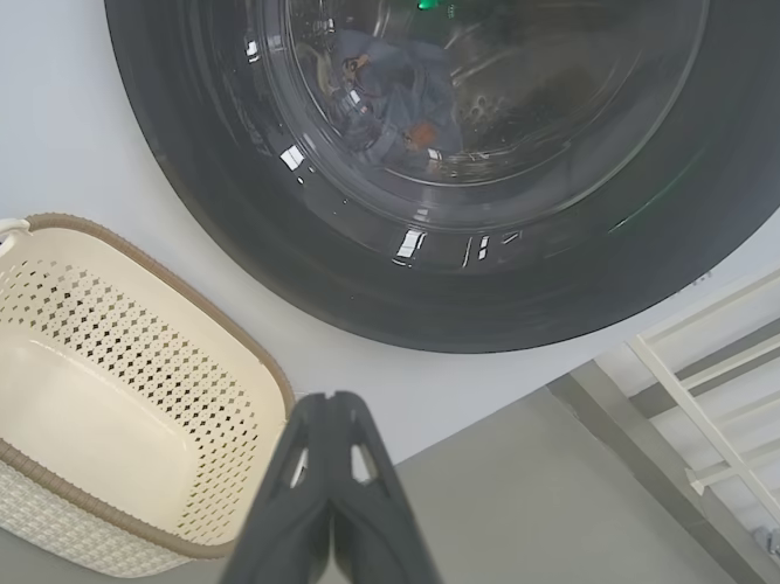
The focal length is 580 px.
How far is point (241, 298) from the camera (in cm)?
53.5
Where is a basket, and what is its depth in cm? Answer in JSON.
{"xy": [94, 409], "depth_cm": 54.9}
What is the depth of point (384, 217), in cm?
46.2
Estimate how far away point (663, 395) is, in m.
1.53
